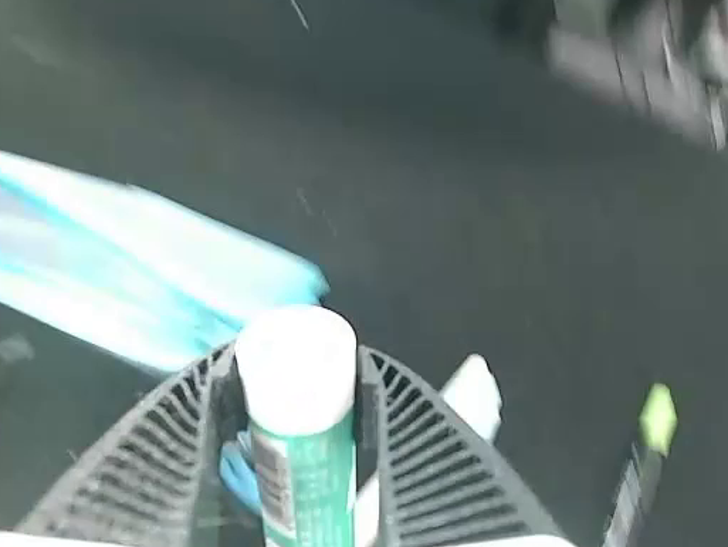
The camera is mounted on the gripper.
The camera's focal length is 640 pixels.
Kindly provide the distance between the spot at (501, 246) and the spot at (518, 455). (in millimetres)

125 mm

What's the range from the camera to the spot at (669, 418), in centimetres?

35.2 cm

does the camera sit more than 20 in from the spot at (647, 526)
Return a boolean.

false

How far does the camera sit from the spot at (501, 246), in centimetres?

39.5 cm

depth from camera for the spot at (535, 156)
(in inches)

17.0 in

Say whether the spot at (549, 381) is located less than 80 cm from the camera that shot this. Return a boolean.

true

